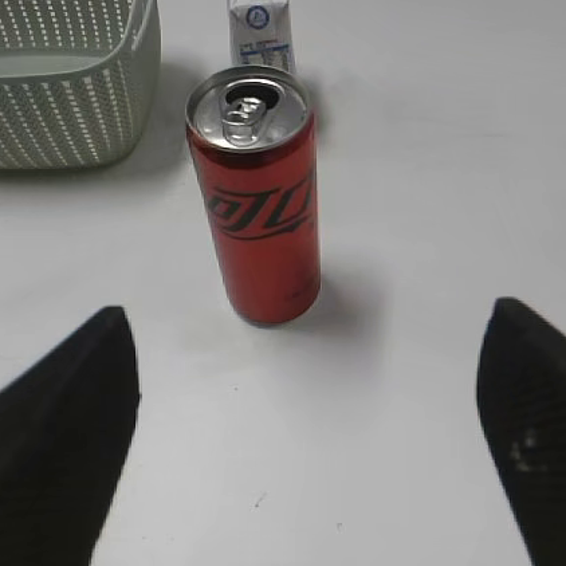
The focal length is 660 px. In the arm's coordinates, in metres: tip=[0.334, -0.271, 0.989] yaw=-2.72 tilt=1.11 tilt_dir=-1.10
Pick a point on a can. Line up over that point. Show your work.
Can: at (262, 211)
Spot straight below the gripper: below the picture
Gap right in the picture ≈ -0.028 m
Gap up in the picture ≈ 0.126 m
Picture right, in the arm's axes = (cos(yaw), sin(yaw)) = (cos(-2.72), sin(-2.72)) = (-0.912, -0.409)
Picture up, in the arm's axes = (-sin(yaw), cos(yaw)) = (0.409, -0.912)
Move = gap right × picture right + gap up × picture up = -0.028 × (-0.912, -0.409) + 0.126 × (0.409, -0.912) = (0.077, -0.103) m
New position = tip + move = (0.334, -0.271) + (0.077, -0.103) = (0.411, -0.374) m
Distance to move = √(0.077² + (-0.103)²) = 0.129 m
Lined up already (within 0.02 m)? 0.129 ≥ 0.02, so no
